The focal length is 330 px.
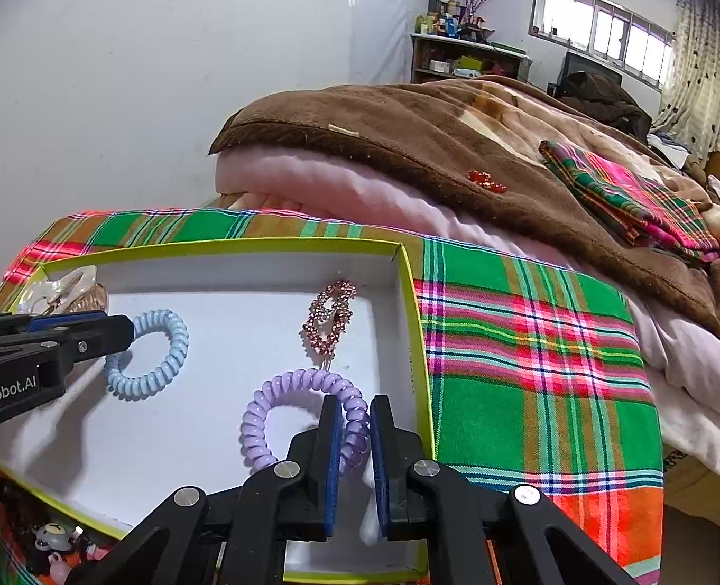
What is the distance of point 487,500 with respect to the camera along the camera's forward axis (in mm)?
62

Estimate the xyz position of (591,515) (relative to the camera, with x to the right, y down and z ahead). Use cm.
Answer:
(10.9, 9.9, 9.4)

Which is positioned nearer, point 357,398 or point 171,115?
point 357,398

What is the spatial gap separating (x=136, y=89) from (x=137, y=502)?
3.356 ft

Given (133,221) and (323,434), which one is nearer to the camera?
(323,434)

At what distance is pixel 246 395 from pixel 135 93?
3.263 ft

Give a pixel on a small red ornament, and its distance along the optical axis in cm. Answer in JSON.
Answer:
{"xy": [485, 179], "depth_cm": 37.1}

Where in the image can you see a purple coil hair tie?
[271,414]

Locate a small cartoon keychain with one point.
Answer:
[46,540]

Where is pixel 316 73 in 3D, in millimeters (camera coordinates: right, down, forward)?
(-182, -980, 1203)

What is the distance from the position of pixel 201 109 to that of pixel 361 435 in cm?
113.0

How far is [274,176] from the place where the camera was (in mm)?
366

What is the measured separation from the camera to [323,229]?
0.734ft

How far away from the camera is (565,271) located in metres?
0.211

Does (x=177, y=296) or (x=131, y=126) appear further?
(x=131, y=126)

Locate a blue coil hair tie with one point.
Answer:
(169, 363)

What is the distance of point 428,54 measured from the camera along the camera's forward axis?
1717mm

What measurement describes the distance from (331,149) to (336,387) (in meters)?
0.291

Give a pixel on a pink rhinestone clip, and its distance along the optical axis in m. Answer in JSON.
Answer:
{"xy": [329, 313], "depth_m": 0.171}

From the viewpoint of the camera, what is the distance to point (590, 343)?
165mm

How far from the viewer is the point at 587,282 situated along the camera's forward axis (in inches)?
8.01

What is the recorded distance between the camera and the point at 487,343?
6.41 inches

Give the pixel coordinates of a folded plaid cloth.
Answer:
(625,192)
